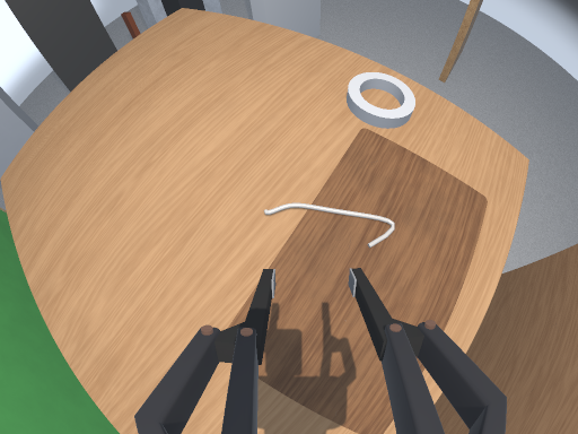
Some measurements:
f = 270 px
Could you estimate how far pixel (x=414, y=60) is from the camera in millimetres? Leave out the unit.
1782

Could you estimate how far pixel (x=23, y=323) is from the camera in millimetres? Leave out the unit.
310

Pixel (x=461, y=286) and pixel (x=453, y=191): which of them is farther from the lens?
pixel (x=453, y=191)

